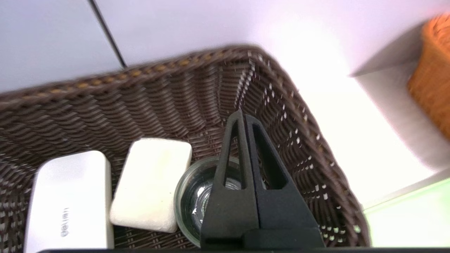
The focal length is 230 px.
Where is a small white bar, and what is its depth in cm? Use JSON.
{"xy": [150, 184], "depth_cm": 20.8}
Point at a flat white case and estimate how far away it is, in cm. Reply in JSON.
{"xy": [68, 201], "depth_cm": 19.5}
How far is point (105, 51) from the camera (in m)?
0.171
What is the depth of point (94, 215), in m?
0.190
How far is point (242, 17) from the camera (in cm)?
18.4
